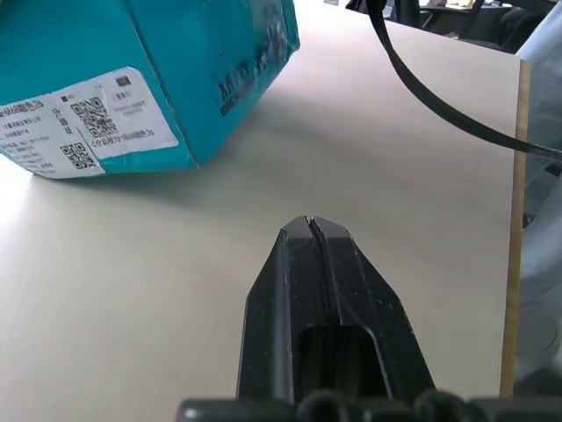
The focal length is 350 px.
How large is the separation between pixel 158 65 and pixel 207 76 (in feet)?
0.118

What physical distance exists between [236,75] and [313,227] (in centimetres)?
14.8

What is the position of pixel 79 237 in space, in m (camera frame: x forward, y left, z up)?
(0.185, 0.109, -0.014)

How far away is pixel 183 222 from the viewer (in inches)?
7.83

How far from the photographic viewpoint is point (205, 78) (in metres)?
0.174

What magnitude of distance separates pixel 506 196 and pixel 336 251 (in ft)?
0.804

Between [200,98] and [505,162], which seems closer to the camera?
[200,98]

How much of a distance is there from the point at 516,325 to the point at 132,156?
219 mm

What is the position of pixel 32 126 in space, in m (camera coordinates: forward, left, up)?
(0.181, 0.132, 0.045)

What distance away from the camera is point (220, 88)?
0.189 metres

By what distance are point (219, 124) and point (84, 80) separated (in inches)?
2.66

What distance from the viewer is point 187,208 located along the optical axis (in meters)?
0.206

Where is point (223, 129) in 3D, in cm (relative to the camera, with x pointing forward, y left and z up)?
(19.7, 3.3, 4.7)

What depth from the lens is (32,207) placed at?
0.195m

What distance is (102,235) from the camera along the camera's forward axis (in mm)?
187

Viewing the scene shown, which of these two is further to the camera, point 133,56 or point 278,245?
point 133,56

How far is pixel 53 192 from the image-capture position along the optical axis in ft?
0.675

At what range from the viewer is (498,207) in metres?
0.250

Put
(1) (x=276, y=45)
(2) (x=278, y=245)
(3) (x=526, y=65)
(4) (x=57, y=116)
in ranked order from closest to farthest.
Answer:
1. (2) (x=278, y=245)
2. (4) (x=57, y=116)
3. (1) (x=276, y=45)
4. (3) (x=526, y=65)

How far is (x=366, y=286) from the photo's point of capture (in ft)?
0.223

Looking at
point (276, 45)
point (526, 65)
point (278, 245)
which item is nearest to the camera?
point (278, 245)

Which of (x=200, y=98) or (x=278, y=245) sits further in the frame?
(x=200, y=98)
